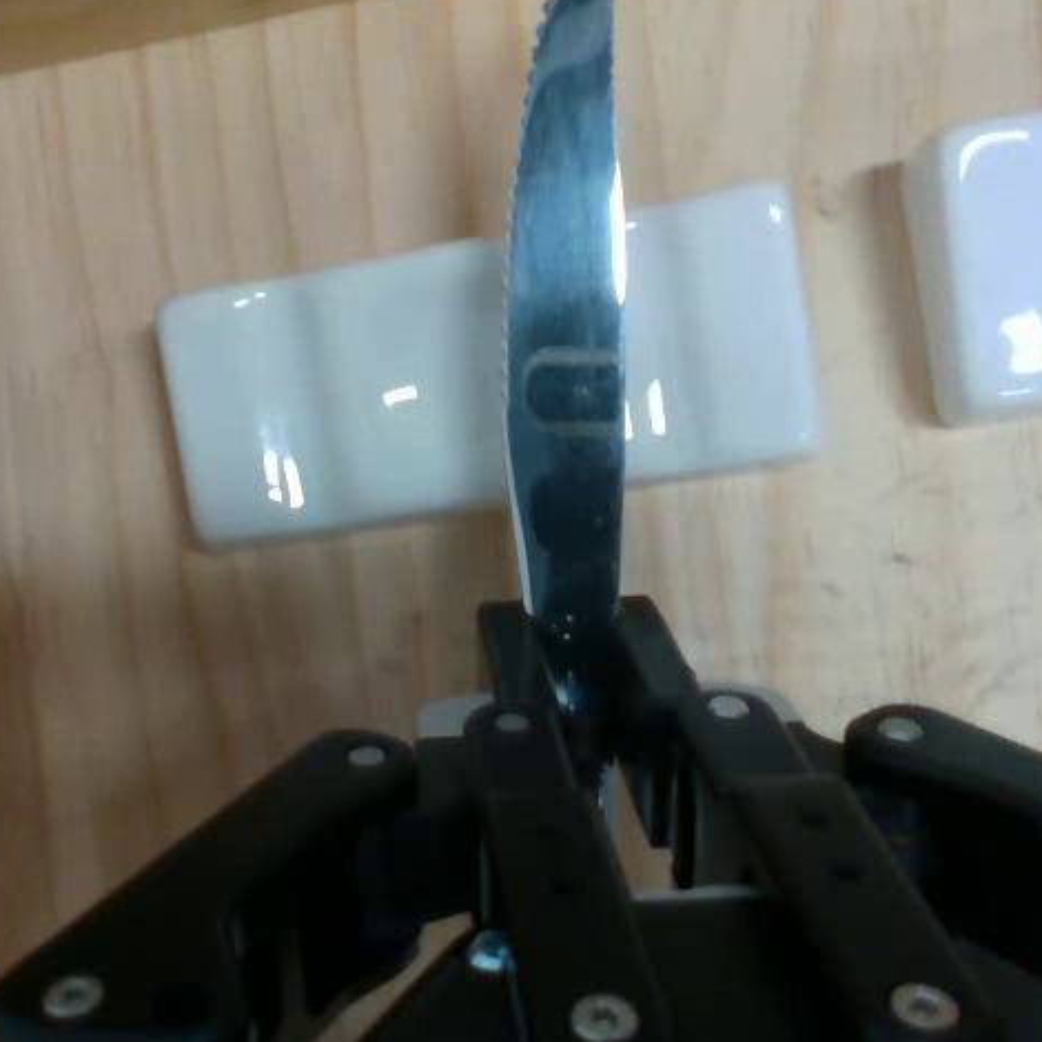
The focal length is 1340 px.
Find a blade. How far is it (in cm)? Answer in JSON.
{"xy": [568, 342], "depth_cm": 17.3}
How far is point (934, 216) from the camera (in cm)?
20.7
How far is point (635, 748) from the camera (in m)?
0.165
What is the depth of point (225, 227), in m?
0.241
